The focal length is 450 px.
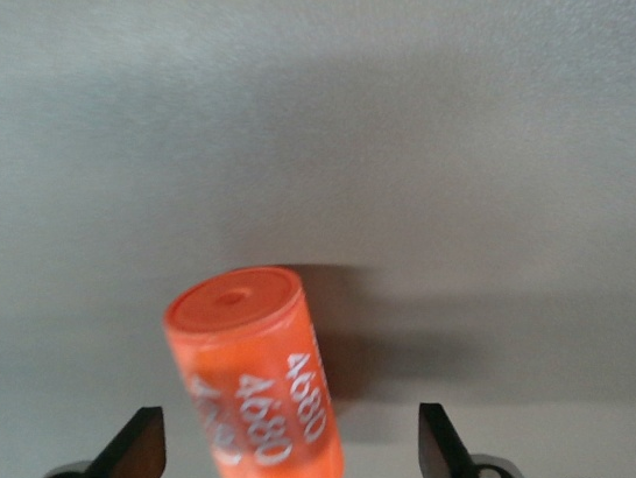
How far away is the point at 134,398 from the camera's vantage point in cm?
20.6

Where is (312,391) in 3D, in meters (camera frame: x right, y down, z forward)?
(-0.002, 0.049, 0.144)

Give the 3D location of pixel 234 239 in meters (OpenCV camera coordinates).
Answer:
(-0.030, 0.000, 0.163)

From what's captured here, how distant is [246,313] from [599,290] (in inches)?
4.36

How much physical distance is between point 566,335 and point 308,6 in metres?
0.132

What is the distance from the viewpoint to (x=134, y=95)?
150 millimetres

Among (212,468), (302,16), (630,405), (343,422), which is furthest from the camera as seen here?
(212,468)

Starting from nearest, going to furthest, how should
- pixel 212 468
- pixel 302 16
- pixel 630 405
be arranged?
pixel 302 16 < pixel 630 405 < pixel 212 468

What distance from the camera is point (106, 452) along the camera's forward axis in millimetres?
120

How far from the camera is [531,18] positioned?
4.63 inches

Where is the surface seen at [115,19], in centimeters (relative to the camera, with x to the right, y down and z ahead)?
(-6.3, -6.9, 14.2)

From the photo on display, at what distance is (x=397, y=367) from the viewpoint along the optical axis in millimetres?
169

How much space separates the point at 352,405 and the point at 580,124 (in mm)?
128

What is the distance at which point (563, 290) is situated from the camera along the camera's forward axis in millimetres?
143

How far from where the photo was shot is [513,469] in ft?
0.519

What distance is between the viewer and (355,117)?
137 mm

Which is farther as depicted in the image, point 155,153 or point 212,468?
point 212,468

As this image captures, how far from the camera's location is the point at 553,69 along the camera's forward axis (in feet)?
0.397

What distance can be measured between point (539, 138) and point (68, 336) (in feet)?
0.664

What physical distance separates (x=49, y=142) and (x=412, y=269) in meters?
0.138

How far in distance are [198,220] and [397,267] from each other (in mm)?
73

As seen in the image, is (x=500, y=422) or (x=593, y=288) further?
(x=500, y=422)

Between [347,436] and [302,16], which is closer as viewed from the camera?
[302,16]
